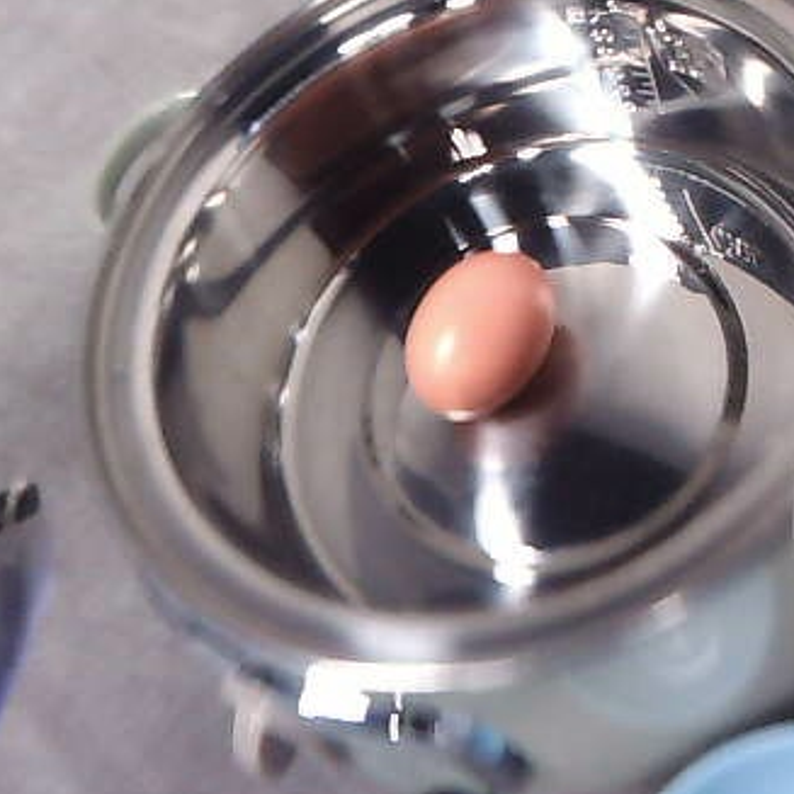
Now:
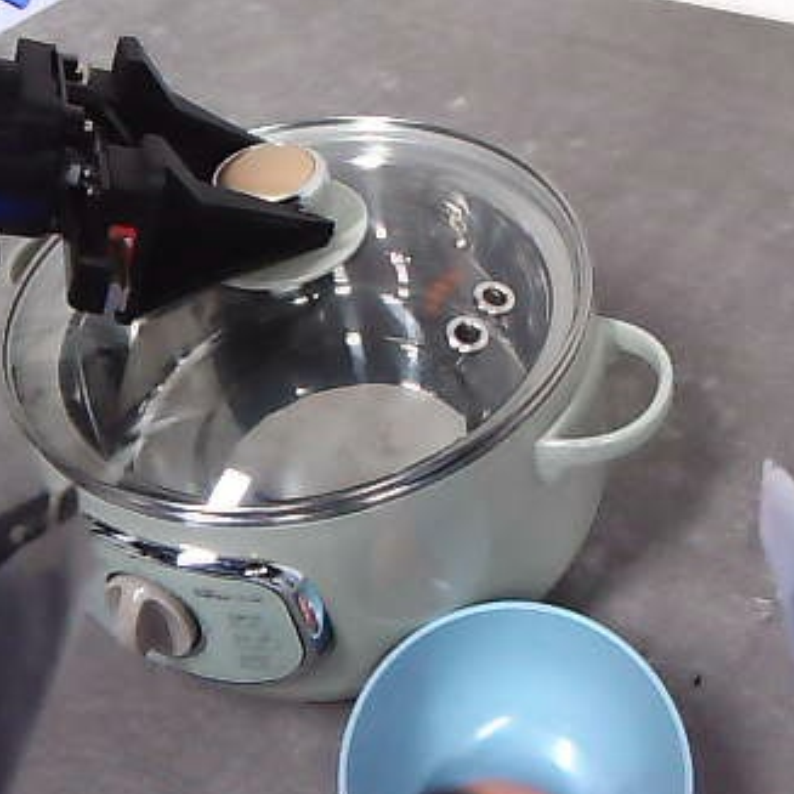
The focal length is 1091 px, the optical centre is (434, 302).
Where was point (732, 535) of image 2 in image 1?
out of view
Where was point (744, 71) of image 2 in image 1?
out of view
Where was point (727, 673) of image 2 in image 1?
out of view
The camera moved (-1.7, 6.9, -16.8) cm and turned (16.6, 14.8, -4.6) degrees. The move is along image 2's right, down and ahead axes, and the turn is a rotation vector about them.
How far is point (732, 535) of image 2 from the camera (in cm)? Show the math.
In image 1: out of view, so can't triangulate
Estimated depth ≈ 50.1 cm
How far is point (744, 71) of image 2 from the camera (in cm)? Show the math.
In image 1: out of view, so can't triangulate
Estimated depth ≈ 78.7 cm
